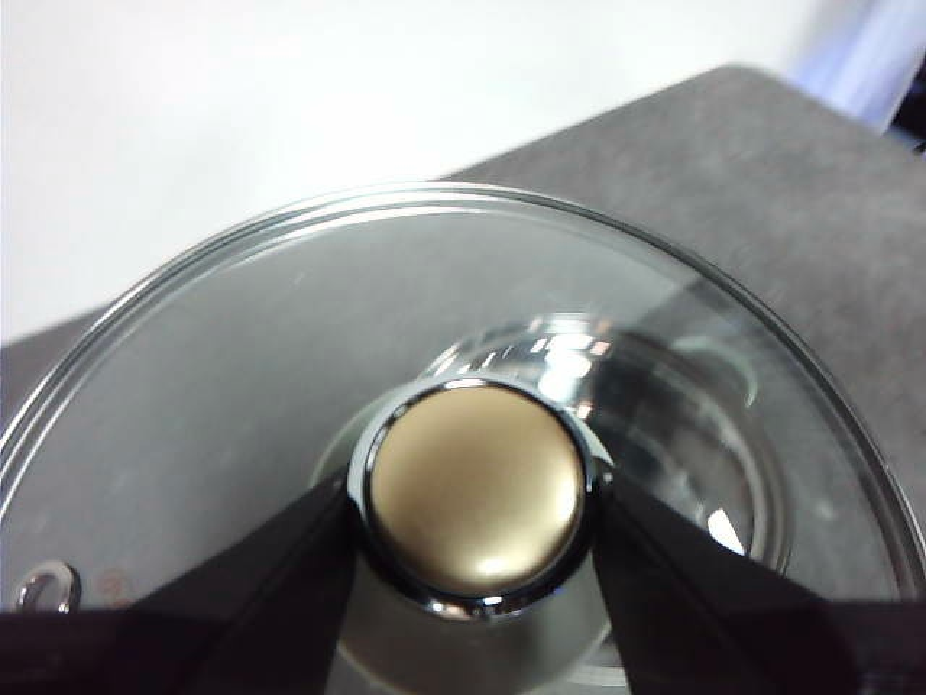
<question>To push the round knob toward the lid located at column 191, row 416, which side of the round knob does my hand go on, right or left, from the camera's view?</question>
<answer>Right.</answer>
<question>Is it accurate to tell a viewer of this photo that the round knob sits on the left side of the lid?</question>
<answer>No.</answer>
